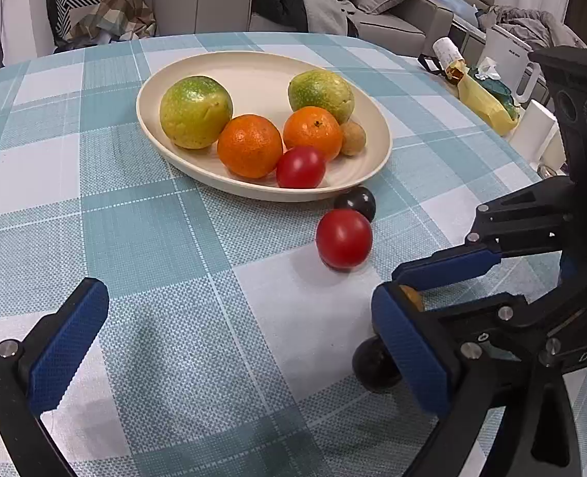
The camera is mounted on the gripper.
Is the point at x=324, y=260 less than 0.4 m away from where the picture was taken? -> yes
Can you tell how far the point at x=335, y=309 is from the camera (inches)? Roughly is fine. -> about 6 in
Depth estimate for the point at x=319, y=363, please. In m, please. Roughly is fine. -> about 0.14 m
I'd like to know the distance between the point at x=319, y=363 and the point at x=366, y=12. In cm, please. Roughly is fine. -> about 149 cm
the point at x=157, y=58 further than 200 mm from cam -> yes
